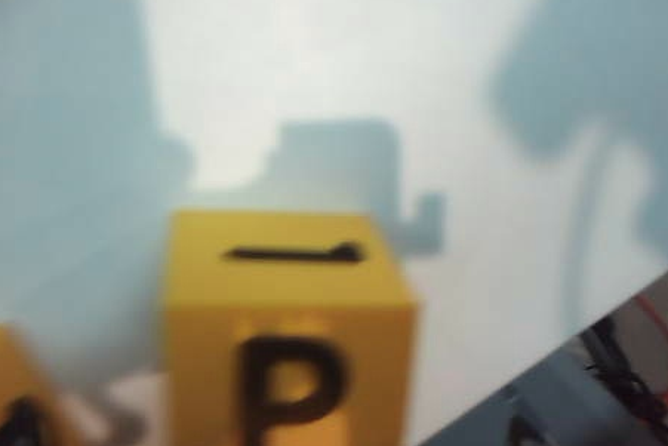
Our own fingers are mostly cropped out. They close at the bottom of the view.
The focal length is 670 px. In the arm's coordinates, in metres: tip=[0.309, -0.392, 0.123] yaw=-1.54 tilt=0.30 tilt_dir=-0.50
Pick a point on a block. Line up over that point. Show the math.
Block: at (288, 308)
Spot straight below the gripper: (259, 322)
Gap right in the image: about 0.006 m
Gap up in the image: about 0.003 m
Image right, in the arm's axes = (cos(yaw), sin(yaw)) = (cos(-1.54), sin(-1.54)) = (0.031, -1.000)
Image up, in the arm's axes = (-sin(yaw), cos(yaw)) = (1.000, 0.031)
Move = gap right * image right + gap up * image up = 0.006 * (0.031, -1.000) + 0.003 * (1.000, 0.031) = (0.003, -0.006) m
Goal = tip + move = (0.309, -0.392) + (0.003, -0.006) = (0.312, -0.398) m
Distance to move = sqrt(0.003^2 + (-0.006)^2) = 0.007 m
Lined up before moving (within 0.02 m)? 0.007 < 0.02, so yes
